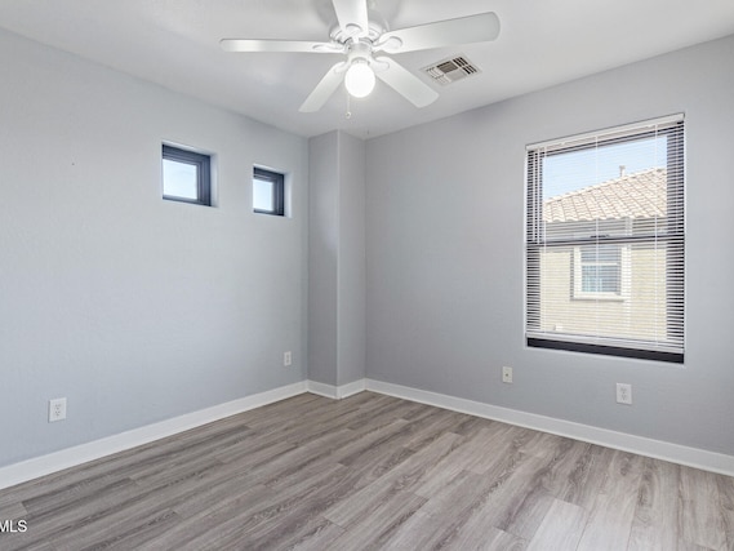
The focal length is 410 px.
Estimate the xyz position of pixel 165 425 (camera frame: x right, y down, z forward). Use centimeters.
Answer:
(-143, 106, 284)

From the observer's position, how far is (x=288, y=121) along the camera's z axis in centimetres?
353

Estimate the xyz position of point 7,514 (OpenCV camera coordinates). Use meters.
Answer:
(-1.72, 1.14, 1.87)

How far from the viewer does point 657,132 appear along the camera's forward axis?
8.75 ft

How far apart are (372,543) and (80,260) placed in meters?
2.25

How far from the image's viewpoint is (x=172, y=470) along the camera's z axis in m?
2.35

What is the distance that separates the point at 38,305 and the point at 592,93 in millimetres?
3724

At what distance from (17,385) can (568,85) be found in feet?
12.9

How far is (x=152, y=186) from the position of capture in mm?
2765

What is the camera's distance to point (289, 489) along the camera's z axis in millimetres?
2172

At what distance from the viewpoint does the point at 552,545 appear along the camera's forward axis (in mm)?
1783

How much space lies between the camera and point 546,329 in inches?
122

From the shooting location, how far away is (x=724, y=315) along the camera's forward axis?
2.43 metres

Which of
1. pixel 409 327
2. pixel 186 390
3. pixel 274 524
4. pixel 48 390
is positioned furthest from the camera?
pixel 409 327

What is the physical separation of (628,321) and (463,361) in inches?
47.7

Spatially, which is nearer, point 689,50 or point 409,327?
point 689,50

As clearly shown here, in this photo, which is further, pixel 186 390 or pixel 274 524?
pixel 186 390

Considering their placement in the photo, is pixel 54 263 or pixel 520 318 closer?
pixel 54 263

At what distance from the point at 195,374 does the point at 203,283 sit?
2.28 feet

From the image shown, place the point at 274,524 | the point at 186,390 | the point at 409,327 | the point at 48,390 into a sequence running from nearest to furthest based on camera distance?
1. the point at 274,524
2. the point at 48,390
3. the point at 186,390
4. the point at 409,327

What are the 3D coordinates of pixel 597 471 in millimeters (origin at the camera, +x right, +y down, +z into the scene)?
(1333, 1136, 2435)

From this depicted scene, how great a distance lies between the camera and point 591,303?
2.90m

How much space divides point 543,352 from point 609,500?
109 cm
